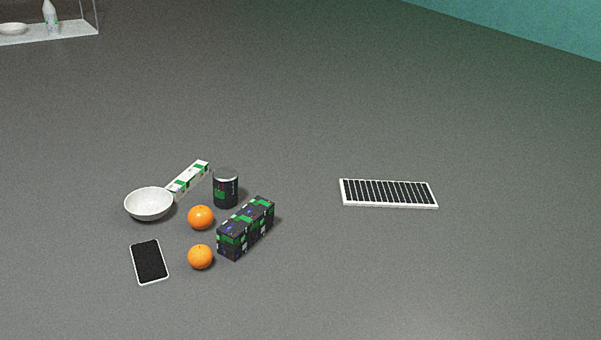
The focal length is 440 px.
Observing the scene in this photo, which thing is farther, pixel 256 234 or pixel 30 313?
pixel 256 234

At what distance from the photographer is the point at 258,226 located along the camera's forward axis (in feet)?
3.89

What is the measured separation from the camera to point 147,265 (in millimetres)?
1098

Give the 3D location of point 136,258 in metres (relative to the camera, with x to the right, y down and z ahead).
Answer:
(-0.413, 0.224, 1.115)

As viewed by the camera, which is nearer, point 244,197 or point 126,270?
point 126,270

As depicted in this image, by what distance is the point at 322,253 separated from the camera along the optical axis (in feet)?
3.92

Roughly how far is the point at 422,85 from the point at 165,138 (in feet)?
4.34

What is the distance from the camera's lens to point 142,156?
1514 millimetres

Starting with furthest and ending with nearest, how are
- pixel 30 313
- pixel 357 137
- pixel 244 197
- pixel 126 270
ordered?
pixel 357 137
pixel 244 197
pixel 126 270
pixel 30 313

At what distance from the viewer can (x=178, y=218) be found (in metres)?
1.27

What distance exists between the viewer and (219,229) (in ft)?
3.66

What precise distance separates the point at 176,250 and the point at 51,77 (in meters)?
1.30

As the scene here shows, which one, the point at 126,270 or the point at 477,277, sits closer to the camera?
the point at 126,270

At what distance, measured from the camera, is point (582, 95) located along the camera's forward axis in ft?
7.62

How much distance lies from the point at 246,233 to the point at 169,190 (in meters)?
0.32

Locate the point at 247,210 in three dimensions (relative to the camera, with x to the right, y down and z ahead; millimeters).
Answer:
(-142, 107, 1188)

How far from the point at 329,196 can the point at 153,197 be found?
1.764ft

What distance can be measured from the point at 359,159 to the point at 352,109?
0.41 metres

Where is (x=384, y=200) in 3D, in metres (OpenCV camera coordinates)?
(0.263, 0.097, 1.386)

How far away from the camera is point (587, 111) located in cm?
214.9

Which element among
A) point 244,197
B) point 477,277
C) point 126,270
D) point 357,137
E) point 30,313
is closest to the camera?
point 30,313

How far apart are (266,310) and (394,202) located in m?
0.57

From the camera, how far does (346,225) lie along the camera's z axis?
1299 mm
